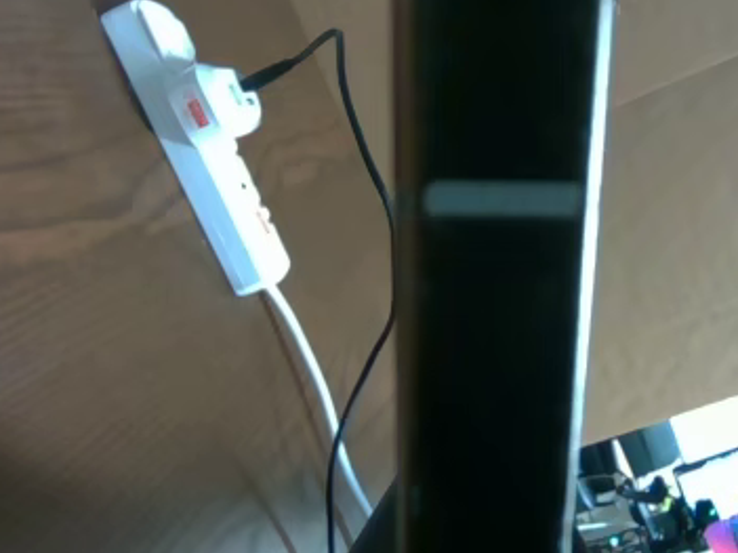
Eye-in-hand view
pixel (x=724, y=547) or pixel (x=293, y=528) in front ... Pixel (x=293, y=528)
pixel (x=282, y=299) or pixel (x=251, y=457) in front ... Pixel (x=251, y=457)
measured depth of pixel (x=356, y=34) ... 85.0 cm
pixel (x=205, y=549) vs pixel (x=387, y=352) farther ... Pixel (x=387, y=352)
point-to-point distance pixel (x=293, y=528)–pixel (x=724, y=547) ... 252.4 cm
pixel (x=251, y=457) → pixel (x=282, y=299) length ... 12.5 cm
